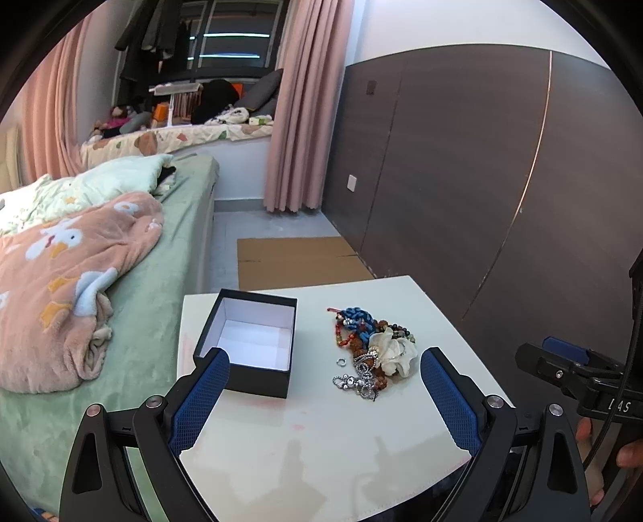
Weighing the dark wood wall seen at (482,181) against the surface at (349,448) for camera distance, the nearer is the surface at (349,448).
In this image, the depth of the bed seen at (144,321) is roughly 30.3 centimeters.
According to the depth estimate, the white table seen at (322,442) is 22.3 centimeters from the camera.
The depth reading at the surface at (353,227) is 144.4 centimeters.
